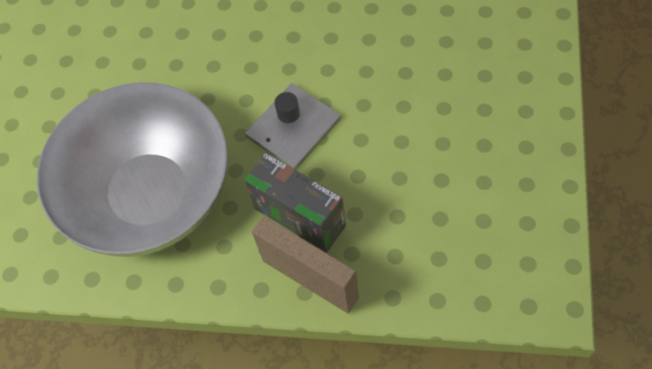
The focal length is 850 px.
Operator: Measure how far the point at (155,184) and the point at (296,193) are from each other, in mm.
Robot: Around 179 millimetres.
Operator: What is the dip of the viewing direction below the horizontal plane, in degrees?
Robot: Around 64 degrees.
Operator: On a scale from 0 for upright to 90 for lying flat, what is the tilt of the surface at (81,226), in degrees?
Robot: Around 48 degrees.
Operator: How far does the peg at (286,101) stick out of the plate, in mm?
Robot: Around 24 millimetres.
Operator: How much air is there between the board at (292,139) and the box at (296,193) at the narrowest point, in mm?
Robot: Around 23 millimetres.
